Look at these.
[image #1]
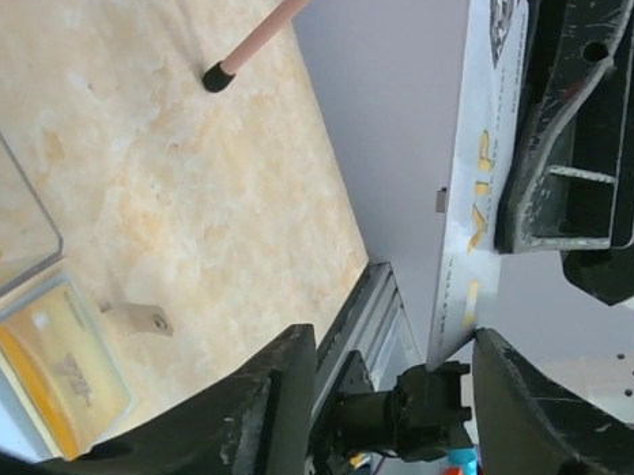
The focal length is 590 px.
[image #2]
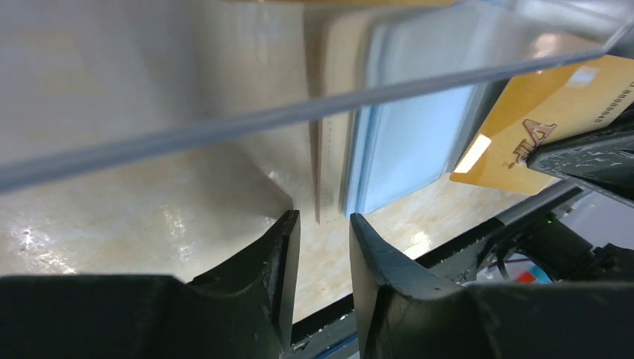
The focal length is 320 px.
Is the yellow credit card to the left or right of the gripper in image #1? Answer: Left
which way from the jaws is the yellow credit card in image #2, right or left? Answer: Right
